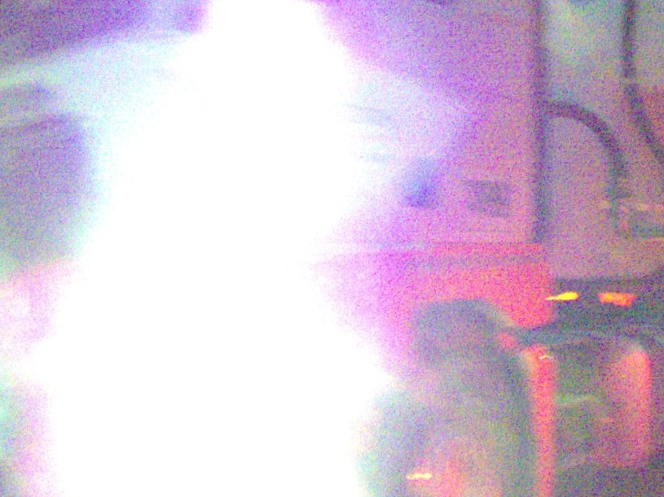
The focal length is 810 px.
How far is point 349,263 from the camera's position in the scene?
2933 mm

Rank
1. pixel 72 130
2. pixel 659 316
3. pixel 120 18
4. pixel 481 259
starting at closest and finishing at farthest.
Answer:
pixel 120 18
pixel 72 130
pixel 481 259
pixel 659 316

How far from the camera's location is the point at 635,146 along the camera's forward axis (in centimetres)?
650

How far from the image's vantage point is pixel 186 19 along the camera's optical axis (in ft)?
9.37

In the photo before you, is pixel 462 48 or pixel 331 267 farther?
pixel 462 48

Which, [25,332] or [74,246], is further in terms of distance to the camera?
[25,332]

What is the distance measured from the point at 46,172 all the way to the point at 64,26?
646mm

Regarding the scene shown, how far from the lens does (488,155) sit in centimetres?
353

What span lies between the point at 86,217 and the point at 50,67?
0.72 meters

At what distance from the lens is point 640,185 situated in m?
6.54

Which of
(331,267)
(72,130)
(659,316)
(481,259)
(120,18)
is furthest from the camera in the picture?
(659,316)

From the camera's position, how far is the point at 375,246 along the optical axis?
117 inches

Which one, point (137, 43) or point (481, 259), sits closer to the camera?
point (137, 43)

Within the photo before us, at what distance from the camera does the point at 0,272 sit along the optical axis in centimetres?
382

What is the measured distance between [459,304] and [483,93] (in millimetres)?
858

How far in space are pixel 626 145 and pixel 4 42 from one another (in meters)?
4.33

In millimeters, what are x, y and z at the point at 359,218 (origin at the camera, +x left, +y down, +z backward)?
(-93, -104, -2937)

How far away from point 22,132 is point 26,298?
76 centimetres

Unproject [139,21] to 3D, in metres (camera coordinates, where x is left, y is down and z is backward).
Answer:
(0.74, -0.84, -3.03)

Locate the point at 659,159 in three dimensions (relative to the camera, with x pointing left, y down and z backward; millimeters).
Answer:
(-2518, -669, -6709)

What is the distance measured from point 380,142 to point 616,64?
4.13m

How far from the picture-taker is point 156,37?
2.94 m

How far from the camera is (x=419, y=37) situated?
3.16m
